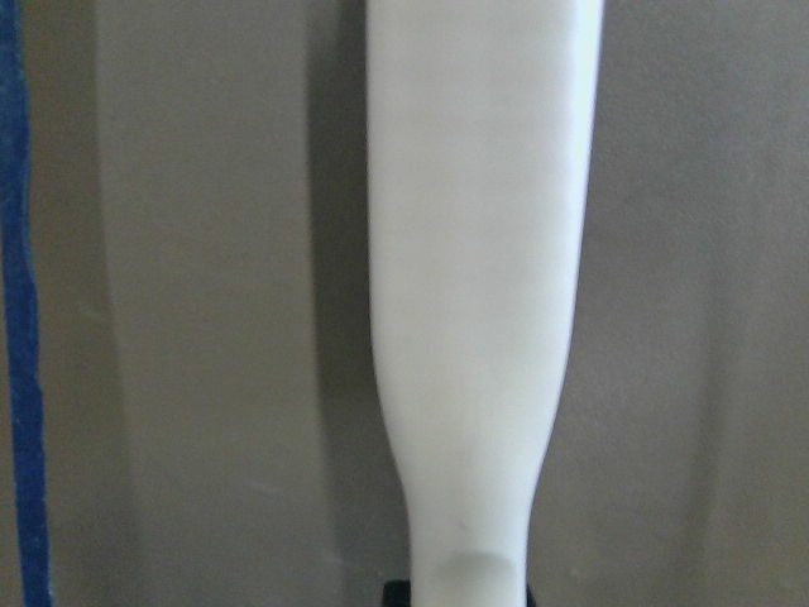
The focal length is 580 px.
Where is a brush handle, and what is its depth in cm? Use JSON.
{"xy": [482, 85], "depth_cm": 11.7}
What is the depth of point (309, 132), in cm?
15.9
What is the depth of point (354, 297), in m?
0.168
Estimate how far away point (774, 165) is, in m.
0.159
